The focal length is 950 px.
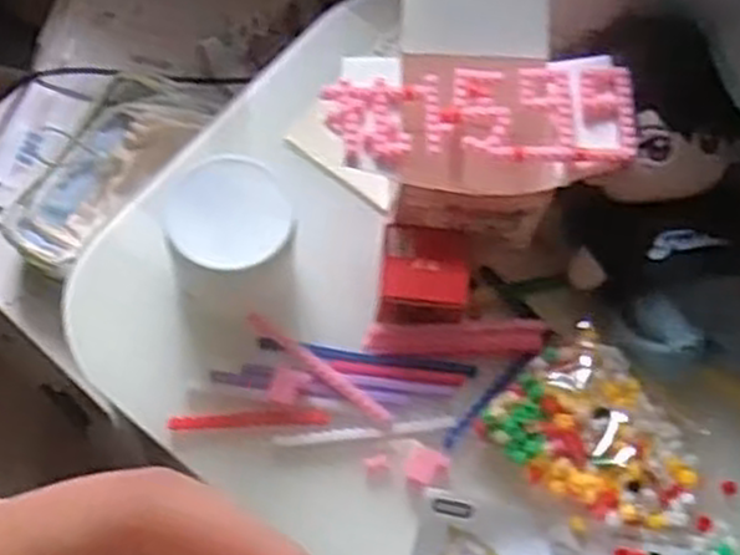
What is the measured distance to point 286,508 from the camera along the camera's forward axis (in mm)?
567

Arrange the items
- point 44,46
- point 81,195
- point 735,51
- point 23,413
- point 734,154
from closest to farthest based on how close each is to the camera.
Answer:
point 735,51, point 734,154, point 81,195, point 44,46, point 23,413

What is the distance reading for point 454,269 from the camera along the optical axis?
59.0 centimetres

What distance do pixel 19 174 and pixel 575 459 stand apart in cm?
53.4

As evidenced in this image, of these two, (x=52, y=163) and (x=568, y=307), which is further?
(x=52, y=163)

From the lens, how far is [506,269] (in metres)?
0.61

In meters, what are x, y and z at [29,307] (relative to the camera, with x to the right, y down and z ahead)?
(-0.292, 0.026, 0.793)

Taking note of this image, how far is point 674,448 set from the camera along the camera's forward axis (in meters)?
0.57

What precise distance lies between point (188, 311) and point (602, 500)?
27.0 centimetres

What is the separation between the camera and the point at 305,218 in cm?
70.4

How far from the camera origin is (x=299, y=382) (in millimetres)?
563

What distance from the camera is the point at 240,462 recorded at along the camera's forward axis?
1.859 feet

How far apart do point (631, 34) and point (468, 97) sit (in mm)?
108

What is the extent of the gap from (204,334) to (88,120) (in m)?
0.32

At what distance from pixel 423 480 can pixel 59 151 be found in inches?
18.36

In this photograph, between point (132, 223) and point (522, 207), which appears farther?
point (132, 223)

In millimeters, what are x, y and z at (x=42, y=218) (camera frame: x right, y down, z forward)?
(-272, -49, 771)

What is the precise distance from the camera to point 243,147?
644 millimetres

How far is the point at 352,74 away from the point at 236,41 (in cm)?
31.9

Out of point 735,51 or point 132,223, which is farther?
point 132,223

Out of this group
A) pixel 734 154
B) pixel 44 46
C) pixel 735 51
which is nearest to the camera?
pixel 735 51

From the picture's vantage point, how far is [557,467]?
560 millimetres

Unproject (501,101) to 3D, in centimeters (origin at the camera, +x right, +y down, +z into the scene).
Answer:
(7.6, -10.3, 56.0)
